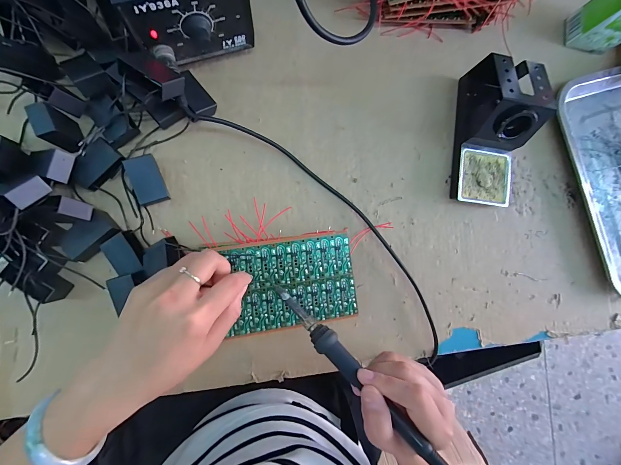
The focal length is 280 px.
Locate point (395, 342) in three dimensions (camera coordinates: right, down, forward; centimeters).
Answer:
(10.4, 13.4, 34.5)

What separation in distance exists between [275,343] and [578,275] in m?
0.408

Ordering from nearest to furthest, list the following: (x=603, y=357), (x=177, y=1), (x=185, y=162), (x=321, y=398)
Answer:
(x=177, y=1)
(x=185, y=162)
(x=321, y=398)
(x=603, y=357)

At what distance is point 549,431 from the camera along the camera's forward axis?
1.224 metres

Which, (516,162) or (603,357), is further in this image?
(603,357)

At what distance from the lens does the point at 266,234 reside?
0.312 meters

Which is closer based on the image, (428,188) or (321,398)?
(428,188)

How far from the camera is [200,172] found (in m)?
0.319

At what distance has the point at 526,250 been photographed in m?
0.375

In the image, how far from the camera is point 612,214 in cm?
39.5

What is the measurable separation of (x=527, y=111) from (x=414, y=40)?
16.5cm

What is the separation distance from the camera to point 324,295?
0.306 meters

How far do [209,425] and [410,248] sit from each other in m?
0.343

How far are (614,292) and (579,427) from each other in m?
1.389

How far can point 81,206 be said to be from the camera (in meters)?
0.274

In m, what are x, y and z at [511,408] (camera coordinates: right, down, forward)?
(0.858, 0.753, 1.207)

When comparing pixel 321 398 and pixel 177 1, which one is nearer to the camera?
pixel 177 1

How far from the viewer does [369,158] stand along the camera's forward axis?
35.0 cm

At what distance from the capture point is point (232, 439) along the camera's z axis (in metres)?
0.334

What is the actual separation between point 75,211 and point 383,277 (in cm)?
33.0

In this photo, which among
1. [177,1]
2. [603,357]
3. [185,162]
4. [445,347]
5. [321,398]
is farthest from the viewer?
[603,357]

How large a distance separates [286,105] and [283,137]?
0.040 m

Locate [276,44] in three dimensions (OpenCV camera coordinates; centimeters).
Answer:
(-3.9, -22.2, 33.3)
